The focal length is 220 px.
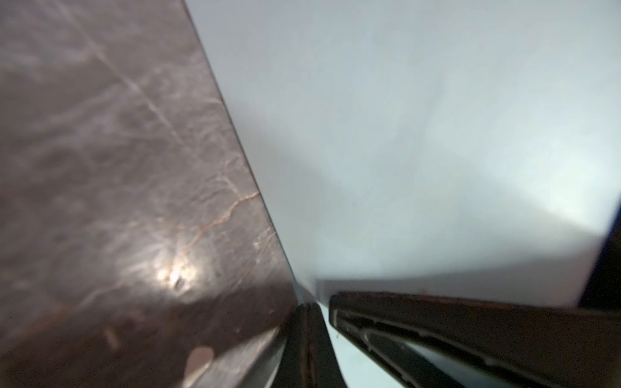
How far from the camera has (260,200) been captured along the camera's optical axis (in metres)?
0.070

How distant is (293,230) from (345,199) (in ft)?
0.075

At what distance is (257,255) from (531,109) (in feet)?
0.248

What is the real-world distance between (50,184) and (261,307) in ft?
0.207

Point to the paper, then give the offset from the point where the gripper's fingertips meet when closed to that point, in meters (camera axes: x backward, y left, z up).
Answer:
(403, 134), offset (0.043, -0.022, 0.063)

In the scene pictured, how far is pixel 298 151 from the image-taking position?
0.061 meters

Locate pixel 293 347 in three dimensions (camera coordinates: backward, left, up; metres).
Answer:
(-0.070, 0.005, -0.047)

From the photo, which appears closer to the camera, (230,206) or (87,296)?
(87,296)

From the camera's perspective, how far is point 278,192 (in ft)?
0.226

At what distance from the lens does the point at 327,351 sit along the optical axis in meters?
0.068

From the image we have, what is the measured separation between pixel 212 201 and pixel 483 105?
0.212 ft

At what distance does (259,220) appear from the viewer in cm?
7.1

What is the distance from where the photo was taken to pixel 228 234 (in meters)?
0.062

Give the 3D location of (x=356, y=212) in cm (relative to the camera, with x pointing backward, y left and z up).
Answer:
(-6.6, -1.5, -0.6)

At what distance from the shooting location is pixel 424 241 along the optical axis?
0.202 ft

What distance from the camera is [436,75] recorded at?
4.5 cm

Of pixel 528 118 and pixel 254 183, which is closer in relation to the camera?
pixel 528 118
